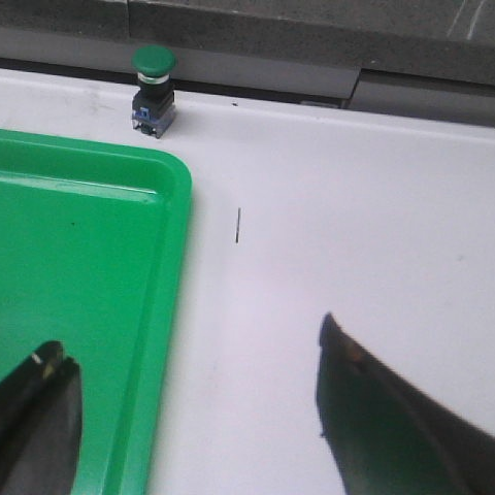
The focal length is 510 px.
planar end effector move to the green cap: Left: 1.3 in, then up: 2.3 in
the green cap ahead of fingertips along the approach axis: 14.4 in
